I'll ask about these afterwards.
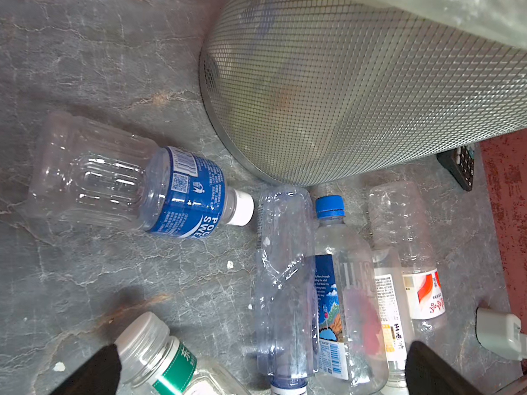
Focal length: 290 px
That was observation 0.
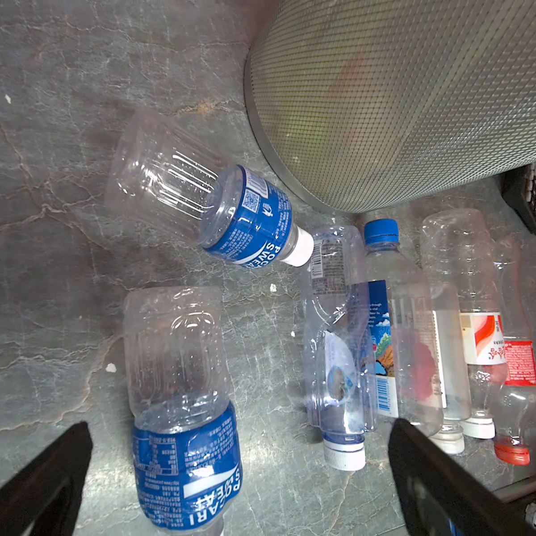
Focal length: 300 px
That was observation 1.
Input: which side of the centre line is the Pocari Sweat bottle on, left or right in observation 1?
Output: left
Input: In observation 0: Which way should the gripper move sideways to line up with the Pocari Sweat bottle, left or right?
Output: left
